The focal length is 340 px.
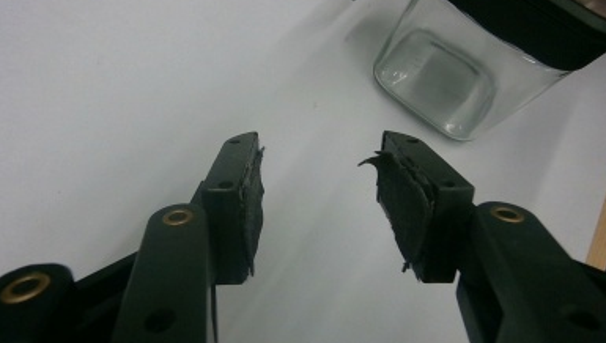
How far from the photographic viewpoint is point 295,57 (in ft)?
0.646

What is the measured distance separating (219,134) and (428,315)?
0.425 ft

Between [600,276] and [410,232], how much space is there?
0.037 meters

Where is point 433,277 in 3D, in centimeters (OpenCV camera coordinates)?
(3.2, 2.6, 8.4)

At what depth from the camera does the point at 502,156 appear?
0.200 metres

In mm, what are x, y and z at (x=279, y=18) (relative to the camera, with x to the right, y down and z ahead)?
(-14, -94, 206)

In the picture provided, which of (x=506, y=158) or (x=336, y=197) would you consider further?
(x=506, y=158)

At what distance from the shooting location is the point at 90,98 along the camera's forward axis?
0.162m

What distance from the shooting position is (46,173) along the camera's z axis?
5.70 inches

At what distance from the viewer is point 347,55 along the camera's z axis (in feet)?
0.673

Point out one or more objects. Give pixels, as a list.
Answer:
- jar (466, 63)

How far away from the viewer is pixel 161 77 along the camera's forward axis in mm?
174

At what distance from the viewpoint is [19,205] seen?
13.8cm

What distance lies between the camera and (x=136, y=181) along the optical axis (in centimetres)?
15.2

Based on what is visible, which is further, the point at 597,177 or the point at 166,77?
the point at 597,177

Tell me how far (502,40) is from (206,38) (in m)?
0.146

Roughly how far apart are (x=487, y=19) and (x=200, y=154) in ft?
0.440

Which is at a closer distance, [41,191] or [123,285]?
[123,285]
